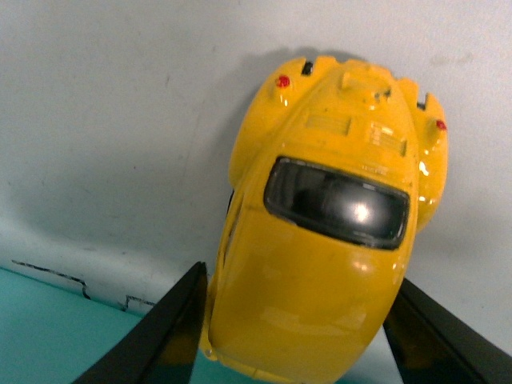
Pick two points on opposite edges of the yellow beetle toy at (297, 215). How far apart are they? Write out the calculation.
Physical size ~ 4.1 cm
Opposite edges: (231, 195), (411, 251)
Size in pixels = sqrt((411 - 231)**2 + (251 - 195)**2) = 189 px
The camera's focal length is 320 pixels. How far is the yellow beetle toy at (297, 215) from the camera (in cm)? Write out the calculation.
Depth = focal length * physical size / size in pixels = 320 * 4.1 / 189 = 6.9 cm
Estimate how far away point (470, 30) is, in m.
0.068
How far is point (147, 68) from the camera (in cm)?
8.4
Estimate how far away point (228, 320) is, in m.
0.076
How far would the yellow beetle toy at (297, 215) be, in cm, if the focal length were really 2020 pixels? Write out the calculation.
Depth = focal length * physical size / size in pixels = 2020 * 4.1 / 189 = 43.8 cm
